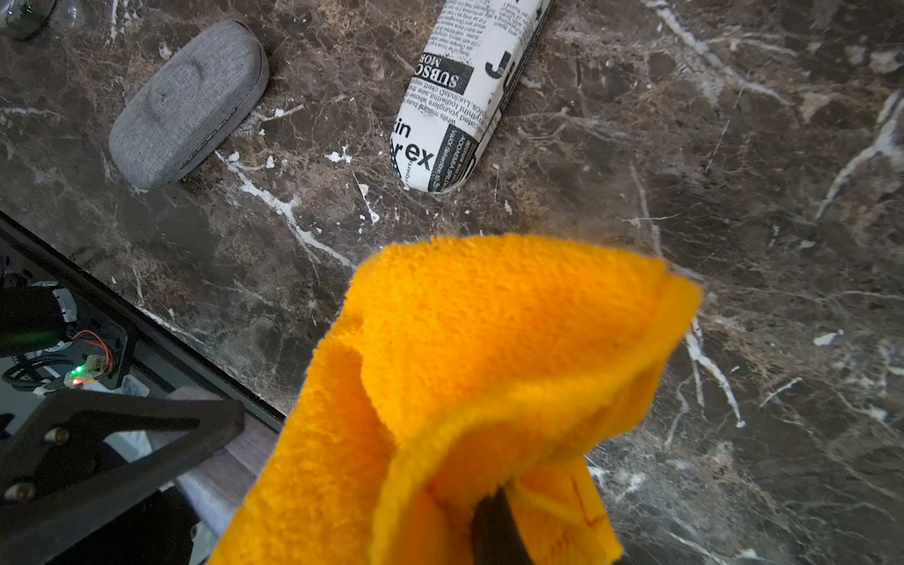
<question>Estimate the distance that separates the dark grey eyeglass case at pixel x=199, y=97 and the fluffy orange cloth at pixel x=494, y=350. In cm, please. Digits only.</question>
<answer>31.0</answer>
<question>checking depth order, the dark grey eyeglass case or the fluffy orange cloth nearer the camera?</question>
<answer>fluffy orange cloth</answer>
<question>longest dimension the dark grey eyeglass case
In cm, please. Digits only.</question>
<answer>16.2</answer>
